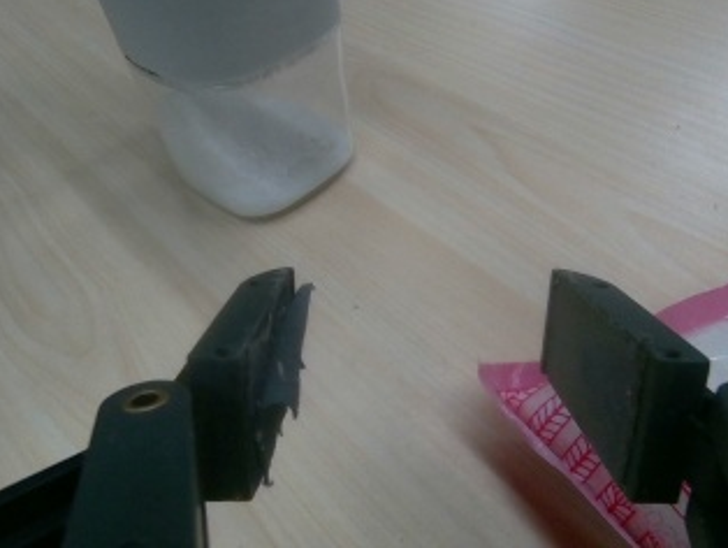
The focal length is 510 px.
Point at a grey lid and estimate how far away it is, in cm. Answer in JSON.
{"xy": [207, 38], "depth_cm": 15.3}
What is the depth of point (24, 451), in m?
0.163
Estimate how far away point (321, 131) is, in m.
0.207
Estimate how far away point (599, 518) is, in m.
0.142
